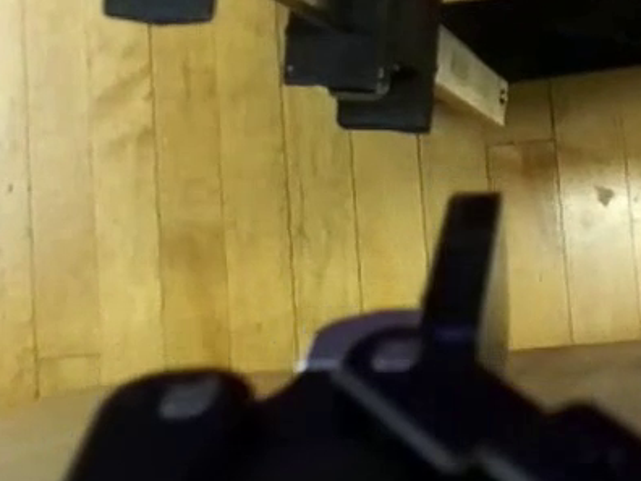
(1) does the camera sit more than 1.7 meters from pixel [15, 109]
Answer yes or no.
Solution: no
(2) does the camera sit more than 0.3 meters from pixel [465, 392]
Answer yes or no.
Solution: no
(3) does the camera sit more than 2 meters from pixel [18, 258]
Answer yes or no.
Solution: no
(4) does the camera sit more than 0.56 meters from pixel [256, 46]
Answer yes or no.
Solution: yes
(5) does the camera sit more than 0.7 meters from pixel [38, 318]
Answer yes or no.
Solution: yes
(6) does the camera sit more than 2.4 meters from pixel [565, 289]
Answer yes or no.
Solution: no
